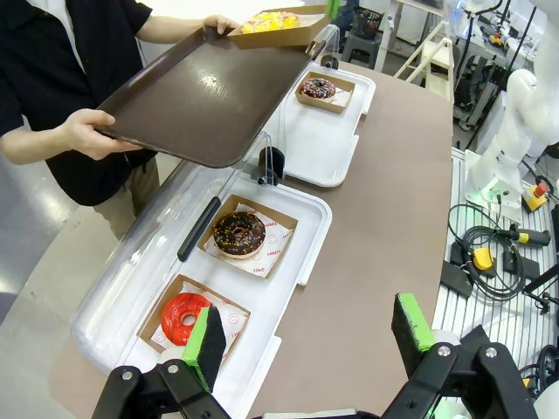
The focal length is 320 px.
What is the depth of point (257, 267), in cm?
55.6
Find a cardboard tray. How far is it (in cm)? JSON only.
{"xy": [293, 37], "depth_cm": 40.6}
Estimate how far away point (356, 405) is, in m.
0.433
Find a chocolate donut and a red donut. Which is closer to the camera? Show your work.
Chocolate donut: at (239, 233), depth ≈ 56.5 cm
Red donut: at (185, 305), depth ≈ 48.3 cm
Depths: 48.3 < 56.5
Closer to the camera: red donut
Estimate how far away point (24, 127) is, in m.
0.442
